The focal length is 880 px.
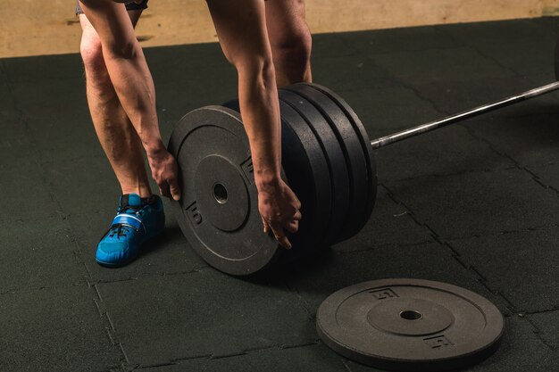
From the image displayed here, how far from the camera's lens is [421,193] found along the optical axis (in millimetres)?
2699

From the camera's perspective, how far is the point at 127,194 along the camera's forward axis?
2.45 m

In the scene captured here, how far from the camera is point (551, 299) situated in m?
2.11

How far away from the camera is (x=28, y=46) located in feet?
13.0

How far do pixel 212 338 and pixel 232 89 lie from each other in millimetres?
1784

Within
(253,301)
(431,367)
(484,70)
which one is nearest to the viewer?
(431,367)

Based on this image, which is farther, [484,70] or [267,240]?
[484,70]

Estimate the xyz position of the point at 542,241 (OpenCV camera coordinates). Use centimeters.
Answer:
(71, 15, 238)

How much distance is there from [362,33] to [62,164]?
6.29 feet

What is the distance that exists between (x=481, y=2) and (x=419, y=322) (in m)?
2.91

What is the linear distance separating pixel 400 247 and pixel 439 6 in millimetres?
2342

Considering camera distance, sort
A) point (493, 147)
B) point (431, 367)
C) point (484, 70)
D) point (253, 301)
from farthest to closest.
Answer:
point (484, 70), point (493, 147), point (253, 301), point (431, 367)

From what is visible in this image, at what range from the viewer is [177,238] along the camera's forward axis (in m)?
2.45

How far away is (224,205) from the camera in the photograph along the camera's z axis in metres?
2.17

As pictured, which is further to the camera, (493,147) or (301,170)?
(493,147)

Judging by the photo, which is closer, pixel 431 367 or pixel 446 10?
pixel 431 367

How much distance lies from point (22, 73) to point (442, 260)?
87.1 inches

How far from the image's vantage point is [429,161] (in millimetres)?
2932

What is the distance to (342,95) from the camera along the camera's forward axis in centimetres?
354

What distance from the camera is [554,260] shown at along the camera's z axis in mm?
2279

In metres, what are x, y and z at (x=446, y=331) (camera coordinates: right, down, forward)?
(0.36, 0.31, 1.90)

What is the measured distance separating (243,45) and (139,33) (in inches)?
95.3

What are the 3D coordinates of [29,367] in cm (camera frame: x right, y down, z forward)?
(-53, 38, 186)
